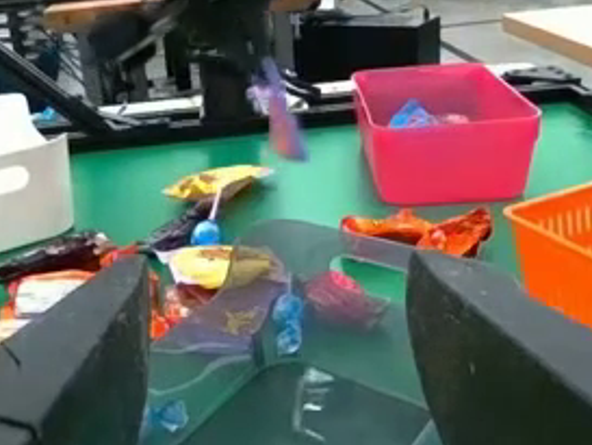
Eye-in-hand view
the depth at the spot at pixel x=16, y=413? about 0.059 m
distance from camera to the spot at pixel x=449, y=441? about 0.098 m
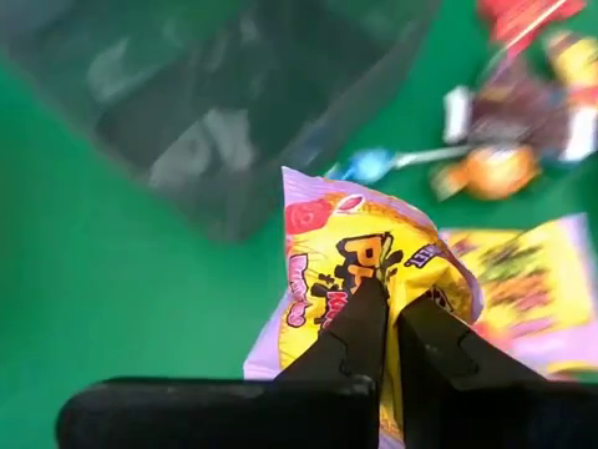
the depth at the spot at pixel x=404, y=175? about 0.233 m
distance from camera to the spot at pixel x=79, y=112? about 0.255 m
